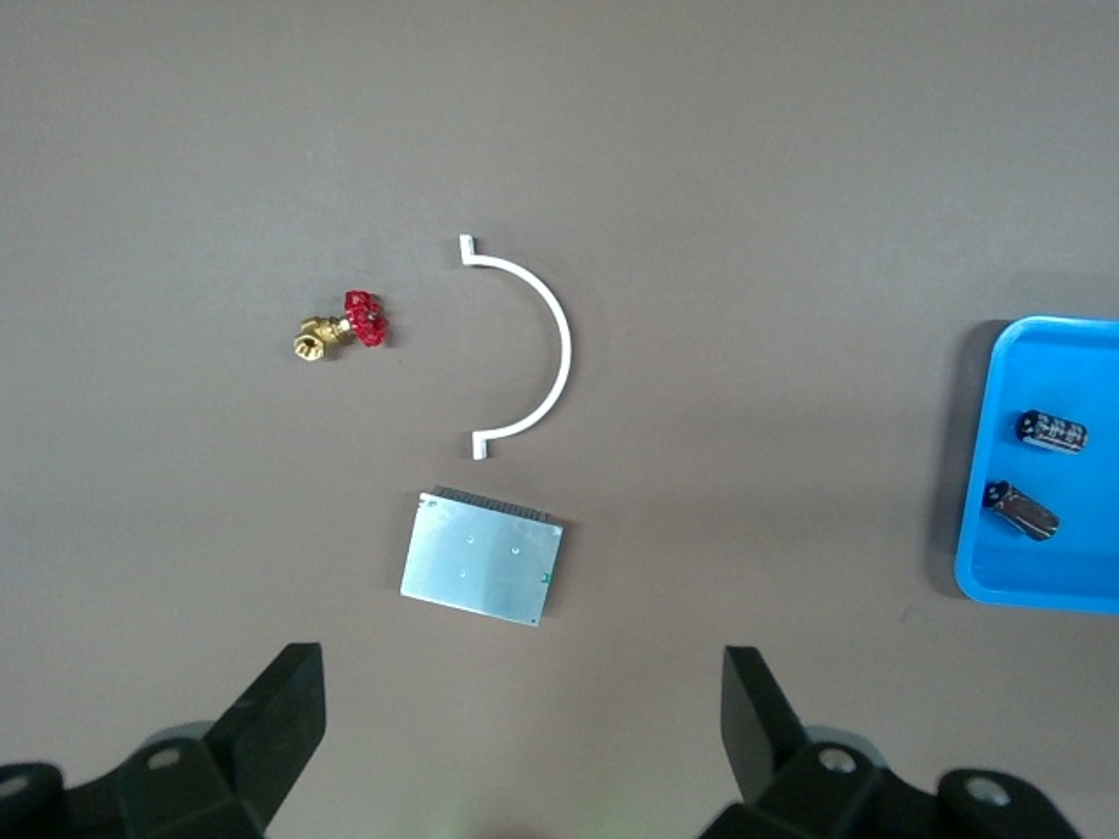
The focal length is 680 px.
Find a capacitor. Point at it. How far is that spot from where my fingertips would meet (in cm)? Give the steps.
Where the fingertips would meet: pixel (522, 683), depth ≈ 16.4 cm
Capacitor: pixel (1023, 513), depth ≈ 60.5 cm
Ahead = object depth - fingertip depth = 60.5 - 16.4 = 44.1 cm
Right of the fingertips ≈ 42.4 cm
Down from the fingertips ≈ 1.5 cm
Total distance = √(ahead² + right² + down²) = √(44.1² + 42.4² + 1.5²) = 61.2 cm
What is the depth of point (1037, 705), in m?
0.663
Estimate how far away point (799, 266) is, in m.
0.605
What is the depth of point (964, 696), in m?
0.662
